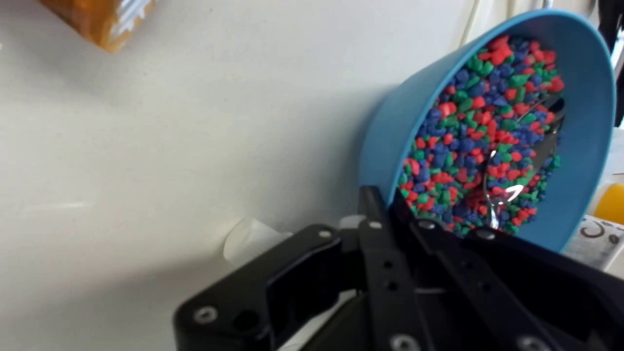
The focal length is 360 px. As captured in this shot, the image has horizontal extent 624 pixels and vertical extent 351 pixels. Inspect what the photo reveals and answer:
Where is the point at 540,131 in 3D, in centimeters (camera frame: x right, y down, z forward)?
(13.8, -2.7, 21.8)

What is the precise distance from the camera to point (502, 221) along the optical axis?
23.5 centimetres

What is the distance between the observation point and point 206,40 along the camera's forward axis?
16.5cm

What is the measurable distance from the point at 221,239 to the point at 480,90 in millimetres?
166

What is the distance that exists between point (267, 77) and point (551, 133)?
179 millimetres

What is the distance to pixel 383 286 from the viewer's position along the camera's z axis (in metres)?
0.088

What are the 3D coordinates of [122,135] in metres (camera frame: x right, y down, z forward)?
(-0.086, -0.019, 0.161)

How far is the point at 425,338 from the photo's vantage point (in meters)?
0.070

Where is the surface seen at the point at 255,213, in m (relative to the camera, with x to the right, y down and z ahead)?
(-0.035, 0.022, 0.212)

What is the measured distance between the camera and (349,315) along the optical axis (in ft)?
0.285

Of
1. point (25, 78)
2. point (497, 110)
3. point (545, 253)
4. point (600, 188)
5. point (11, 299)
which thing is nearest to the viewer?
point (545, 253)

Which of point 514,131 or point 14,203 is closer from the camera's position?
point 14,203

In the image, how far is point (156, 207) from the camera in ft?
0.593

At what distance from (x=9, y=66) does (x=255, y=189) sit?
0.119m

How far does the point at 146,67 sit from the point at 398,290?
5.47 inches

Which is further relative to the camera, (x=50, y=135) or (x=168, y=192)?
(x=168, y=192)

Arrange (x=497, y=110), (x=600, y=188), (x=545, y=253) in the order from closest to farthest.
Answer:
(x=545, y=253), (x=497, y=110), (x=600, y=188)

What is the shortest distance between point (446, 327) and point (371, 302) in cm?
1.9

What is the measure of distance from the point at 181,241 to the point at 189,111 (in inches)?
2.81

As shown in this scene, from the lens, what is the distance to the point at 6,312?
163mm

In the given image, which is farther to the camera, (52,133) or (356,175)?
(356,175)

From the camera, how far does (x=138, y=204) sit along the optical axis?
0.175m

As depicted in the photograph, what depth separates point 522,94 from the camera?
20.2 cm
